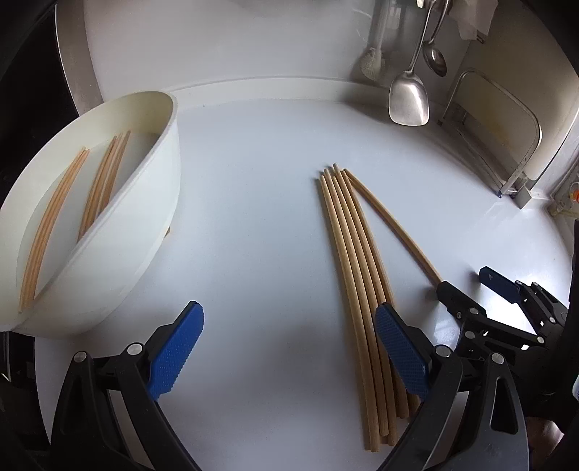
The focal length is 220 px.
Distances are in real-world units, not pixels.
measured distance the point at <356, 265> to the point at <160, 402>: 175 mm.
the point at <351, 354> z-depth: 131 mm.
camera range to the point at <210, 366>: 121 mm.
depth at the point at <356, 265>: 161 mm.
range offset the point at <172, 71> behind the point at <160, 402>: 137 mm.
